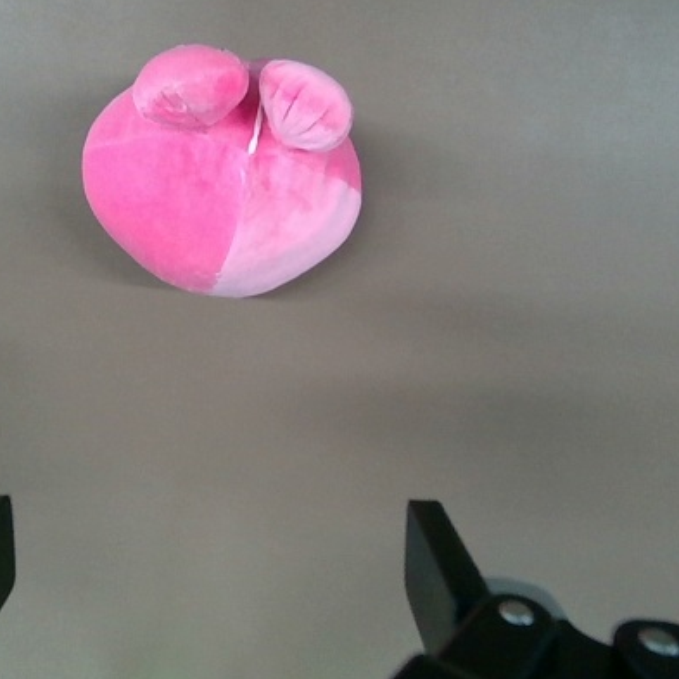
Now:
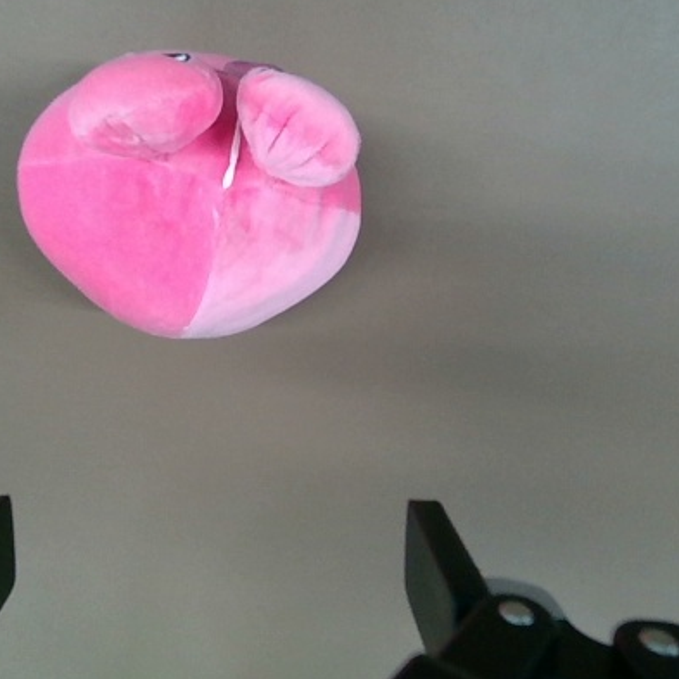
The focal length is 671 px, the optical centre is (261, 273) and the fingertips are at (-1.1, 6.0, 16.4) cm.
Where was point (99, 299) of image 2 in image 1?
[146, 258]
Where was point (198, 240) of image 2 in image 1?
[228, 195]
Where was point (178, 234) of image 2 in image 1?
[213, 191]
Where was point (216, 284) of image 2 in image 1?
[243, 232]
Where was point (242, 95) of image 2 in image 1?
[263, 78]
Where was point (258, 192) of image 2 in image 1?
[276, 159]
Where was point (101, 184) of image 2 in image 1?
[152, 154]
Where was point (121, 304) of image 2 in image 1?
[165, 258]
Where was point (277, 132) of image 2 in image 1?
[289, 103]
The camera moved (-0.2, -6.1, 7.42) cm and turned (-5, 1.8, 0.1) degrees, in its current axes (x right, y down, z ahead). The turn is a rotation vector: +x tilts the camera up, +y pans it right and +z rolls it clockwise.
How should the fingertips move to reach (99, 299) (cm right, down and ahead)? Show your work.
Same point in image 1: (146, 258)
Lens distortion: small
Without the rotation = (146, 258) rotated by (5, -1.8, -0.1) degrees = (123, 199)
Shift in y = 199 - 299 = -100 px
Pixels from centre = 199 - 273 = -74 px
Depth = (focal length * move down - pixels from centre * move ahead) / shift = (671 * (-6.1) - (-74) * 7.42) / (-100) = (-4093.1 - (-549.08)) / (-100) = -3544.02 / (-100) = 35.4 cm
Right of the camera = (x - centre x) * depth / focal length = (99 - 261) * 35.4 / 671 = -8.5 cm
Down from the camera = (y - centre y) * depth / focal length = (299 - 273) * 35.4 / 671 = 1.4 cm
Offset = (right, down, depth) - fingertips = (-8.5, 1.4, 35.4) - (-1.1, 6.0, 16.4) = (-7.4, -4.6, 19.0) cm
Between the fingers? no
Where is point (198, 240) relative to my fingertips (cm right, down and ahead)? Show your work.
Same point in image 1: (228, 195)
Lens distortion: small
Without the rotation = (228, 195) rotated by (5, -1.8, -0.1) degrees = (206, 135)
Shift in y = 135 - 240 = -105 px
Pixels from centre = 135 - 273 = -138 px
Depth = (focal length * move down - pixels from centre * move ahead) / shift = (671 * (-6.1) - (-138) * 7.42) / (-105) = (-4093.1 - (-1023.96)) / (-105) = -3069.14 / (-105) = 29.2 cm
Right of the camera = (x - centre x) * depth / focal length = (198 - 261) * 29.2 / 671 = -2.7 cm
Down from the camera = (y - centre y) * depth / focal length = (240 - 273) * 29.2 / 671 = -1.4 cm
Offset = (right, down, depth) - fingertips = (-2.7, -1.4, 29.2) - (-1.1, 6.0, 16.4) = (-1.6, -7.4, 12.8) cm
Between the fingers? no
